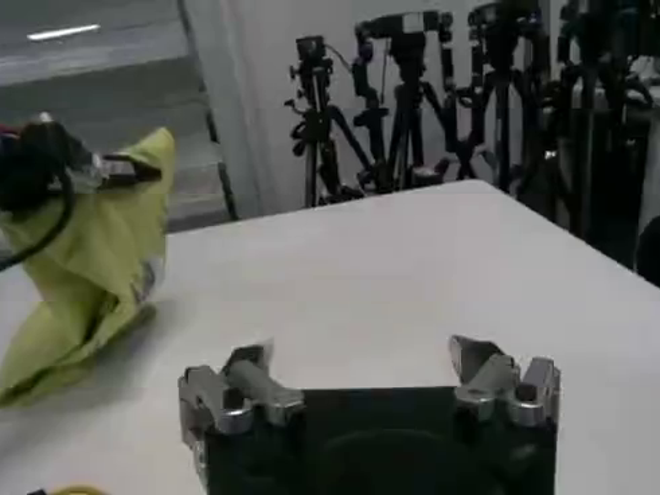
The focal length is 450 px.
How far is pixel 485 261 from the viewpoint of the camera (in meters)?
0.47

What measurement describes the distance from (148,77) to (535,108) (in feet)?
3.70

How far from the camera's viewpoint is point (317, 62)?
3.496 feet

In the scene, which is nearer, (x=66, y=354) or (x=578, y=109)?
(x=66, y=354)

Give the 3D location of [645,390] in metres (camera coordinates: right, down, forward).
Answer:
(0.201, 0.091, 0.269)

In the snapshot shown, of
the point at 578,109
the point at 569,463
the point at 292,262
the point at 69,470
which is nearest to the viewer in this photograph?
the point at 569,463

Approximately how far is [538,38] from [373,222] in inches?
31.14

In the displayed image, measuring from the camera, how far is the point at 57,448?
1.054 ft

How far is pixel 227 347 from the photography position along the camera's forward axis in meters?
0.40

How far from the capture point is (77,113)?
1.41 meters

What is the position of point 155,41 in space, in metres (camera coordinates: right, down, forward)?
(-0.392, -0.464, 1.028)

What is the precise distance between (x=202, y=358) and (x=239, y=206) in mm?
716

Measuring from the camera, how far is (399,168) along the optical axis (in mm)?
1258

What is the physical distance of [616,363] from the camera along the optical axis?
0.29 metres

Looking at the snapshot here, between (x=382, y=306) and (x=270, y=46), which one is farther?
(x=270, y=46)

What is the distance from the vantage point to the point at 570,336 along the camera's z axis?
330mm

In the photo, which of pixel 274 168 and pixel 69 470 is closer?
pixel 69 470

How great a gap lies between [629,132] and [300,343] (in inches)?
48.39

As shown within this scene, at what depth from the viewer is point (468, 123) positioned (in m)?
1.45

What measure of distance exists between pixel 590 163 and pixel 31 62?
56.21 inches

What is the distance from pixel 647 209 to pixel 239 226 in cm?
122.3

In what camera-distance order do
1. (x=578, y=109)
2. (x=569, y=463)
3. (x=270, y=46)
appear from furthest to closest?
(x=270, y=46) → (x=578, y=109) → (x=569, y=463)

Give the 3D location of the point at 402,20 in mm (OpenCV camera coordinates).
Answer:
(192, -596, 1171)
